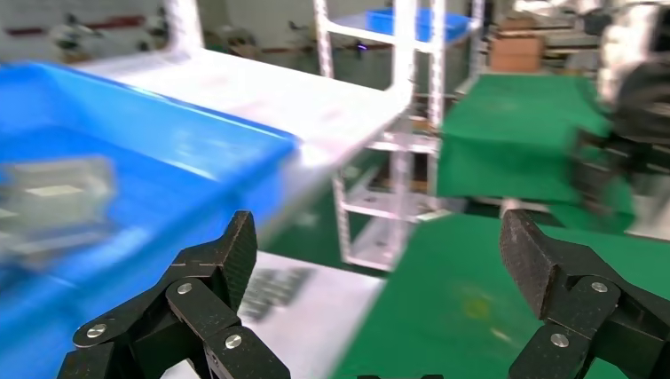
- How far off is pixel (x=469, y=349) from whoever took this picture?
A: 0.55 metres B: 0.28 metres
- A: 0.55 metres
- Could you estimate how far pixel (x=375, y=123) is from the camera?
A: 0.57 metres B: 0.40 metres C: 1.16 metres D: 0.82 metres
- A: 0.57 metres
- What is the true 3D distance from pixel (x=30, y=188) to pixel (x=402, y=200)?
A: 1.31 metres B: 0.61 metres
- B: 0.61 metres
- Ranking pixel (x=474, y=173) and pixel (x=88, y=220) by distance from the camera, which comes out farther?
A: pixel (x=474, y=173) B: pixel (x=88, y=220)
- A: pixel (x=474, y=173)
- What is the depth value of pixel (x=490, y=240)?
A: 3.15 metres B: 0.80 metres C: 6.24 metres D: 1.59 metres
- B: 0.80 metres
